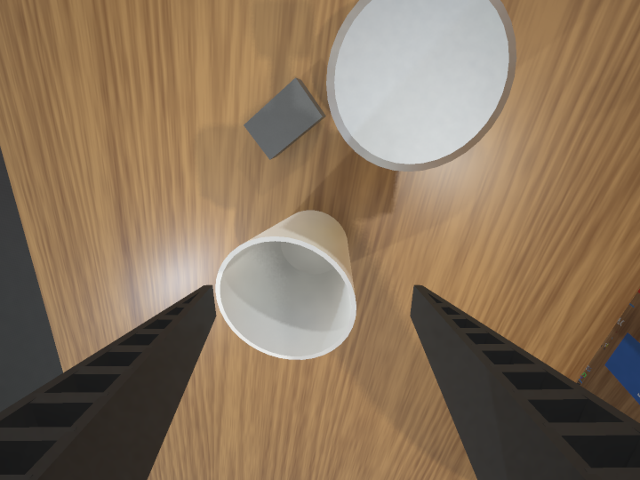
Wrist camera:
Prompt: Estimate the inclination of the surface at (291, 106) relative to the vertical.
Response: 90°

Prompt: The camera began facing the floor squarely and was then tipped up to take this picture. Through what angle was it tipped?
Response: 25°

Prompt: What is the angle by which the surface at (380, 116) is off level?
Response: 0°

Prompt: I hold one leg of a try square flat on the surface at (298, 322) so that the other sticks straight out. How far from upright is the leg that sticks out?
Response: 82°

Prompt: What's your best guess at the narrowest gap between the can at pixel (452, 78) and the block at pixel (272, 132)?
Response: 0.019 m

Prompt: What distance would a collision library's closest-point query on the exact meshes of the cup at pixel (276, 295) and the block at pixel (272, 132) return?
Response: 0.047 m

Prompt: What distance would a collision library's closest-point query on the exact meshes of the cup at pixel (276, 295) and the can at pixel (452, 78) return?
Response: 0.057 m

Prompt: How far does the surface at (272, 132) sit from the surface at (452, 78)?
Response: 0.142 m

